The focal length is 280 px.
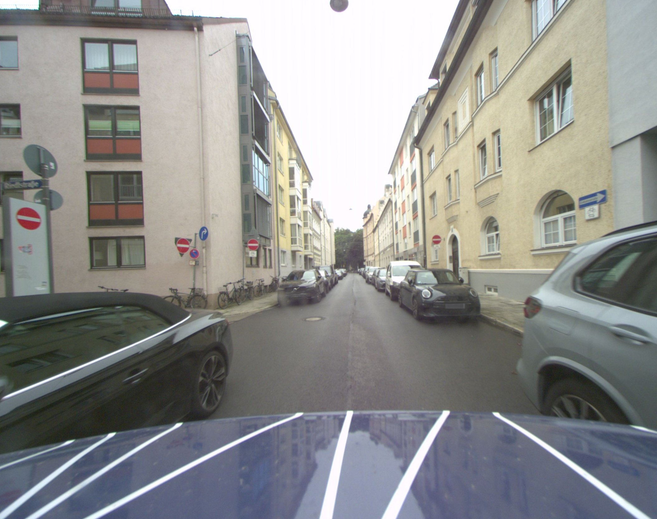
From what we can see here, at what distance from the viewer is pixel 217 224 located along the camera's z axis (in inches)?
509

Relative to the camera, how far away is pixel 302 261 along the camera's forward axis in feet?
107

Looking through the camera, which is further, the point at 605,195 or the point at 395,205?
the point at 395,205

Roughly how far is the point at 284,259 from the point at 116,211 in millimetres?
13849

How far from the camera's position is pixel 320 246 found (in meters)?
51.2

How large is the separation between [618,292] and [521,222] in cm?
913

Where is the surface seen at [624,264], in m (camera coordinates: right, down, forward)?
(1.86, 0.03, 1.64)

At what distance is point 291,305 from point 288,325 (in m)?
5.60

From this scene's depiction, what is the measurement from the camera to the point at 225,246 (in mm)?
13613

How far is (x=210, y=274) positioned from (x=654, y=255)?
12602mm

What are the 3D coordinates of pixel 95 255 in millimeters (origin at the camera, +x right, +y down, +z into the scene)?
(-9698, -146, 12810)

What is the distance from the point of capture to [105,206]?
1229 centimetres

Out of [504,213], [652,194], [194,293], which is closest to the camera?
[652,194]

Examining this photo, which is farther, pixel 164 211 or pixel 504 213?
pixel 164 211

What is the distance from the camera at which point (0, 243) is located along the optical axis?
5219 mm

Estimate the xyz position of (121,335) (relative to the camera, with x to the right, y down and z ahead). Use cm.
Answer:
(-166, 62, 244)

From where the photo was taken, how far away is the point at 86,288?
477 inches

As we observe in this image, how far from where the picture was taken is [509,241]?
9.96m

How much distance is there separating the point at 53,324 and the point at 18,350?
44cm

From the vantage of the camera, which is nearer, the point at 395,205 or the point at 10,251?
the point at 10,251

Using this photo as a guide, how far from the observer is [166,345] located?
2.84m

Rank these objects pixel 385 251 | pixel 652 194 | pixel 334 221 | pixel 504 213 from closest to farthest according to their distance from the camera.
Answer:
pixel 652 194
pixel 504 213
pixel 385 251
pixel 334 221

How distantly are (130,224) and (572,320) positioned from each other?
14.3m
